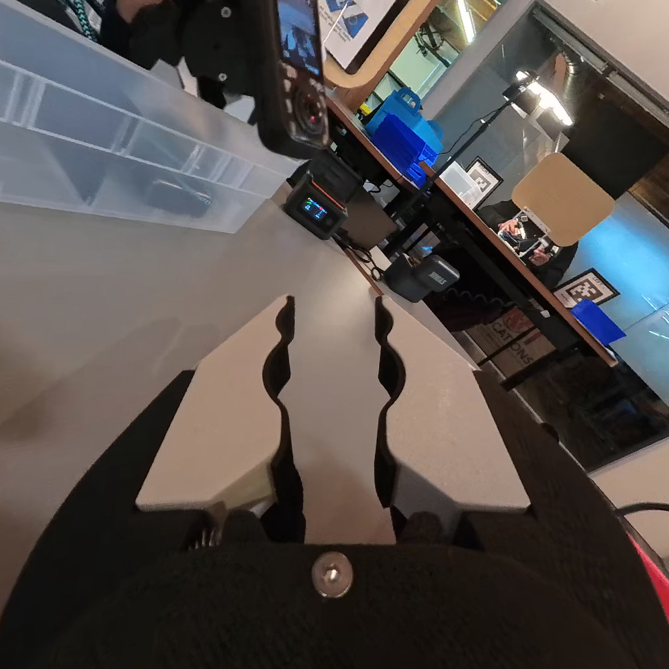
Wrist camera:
depth gap the surface at (x=342, y=336) vs the surface at (x=96, y=233) (m): 0.136
est. distance the surface at (x=96, y=233) to the surface at (x=276, y=537) (m): 0.212
farther from viewpoint the surface at (x=35, y=164) vs the surface at (x=489, y=12): surface at (x=489, y=12)
direct distance the surface at (x=35, y=164)–the surface at (x=489, y=12) (m): 4.632
